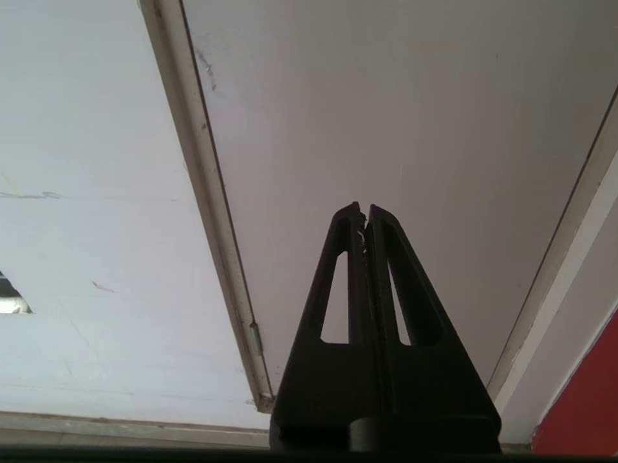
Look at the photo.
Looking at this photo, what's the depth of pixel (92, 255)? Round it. about 28 inches
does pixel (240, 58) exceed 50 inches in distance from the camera nope
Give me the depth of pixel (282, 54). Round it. about 20 inches
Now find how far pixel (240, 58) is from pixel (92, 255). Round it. about 17 inches
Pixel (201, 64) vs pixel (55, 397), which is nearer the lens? pixel (201, 64)
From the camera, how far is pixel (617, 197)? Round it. about 21 inches
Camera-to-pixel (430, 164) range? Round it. about 22 inches
